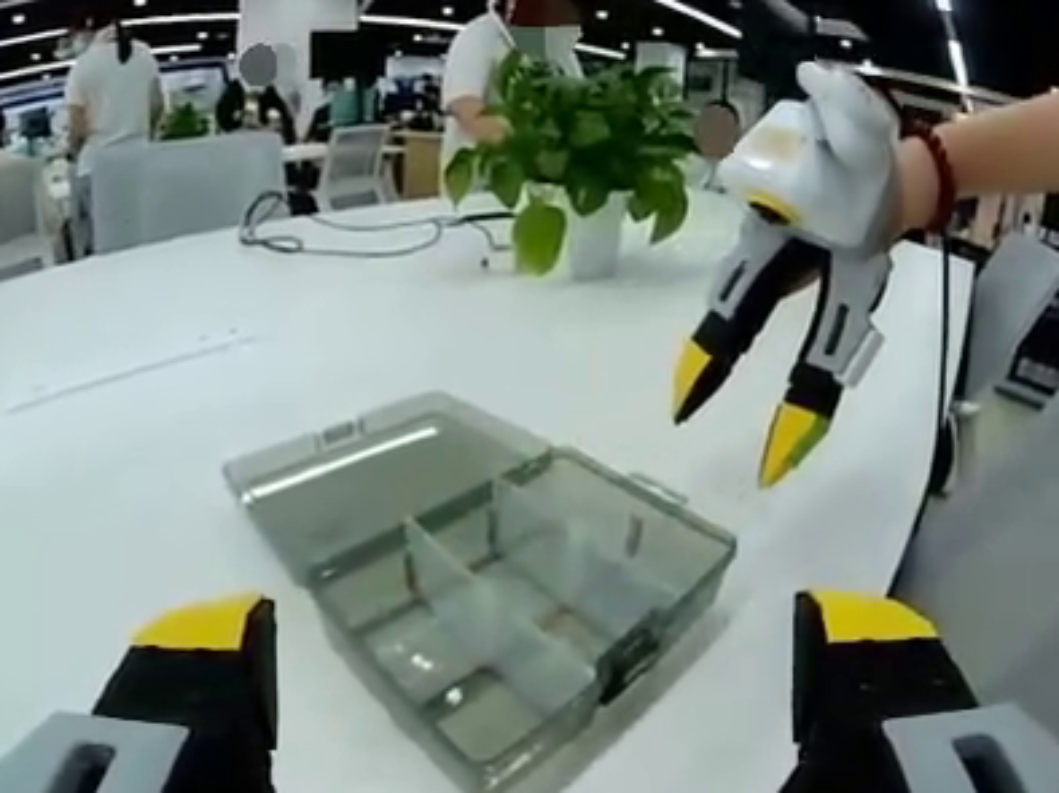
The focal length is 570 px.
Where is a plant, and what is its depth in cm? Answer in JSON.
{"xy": [598, 138], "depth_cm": 65.5}
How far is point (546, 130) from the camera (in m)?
0.685
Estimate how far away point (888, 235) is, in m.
0.235
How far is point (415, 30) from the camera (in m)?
5.347
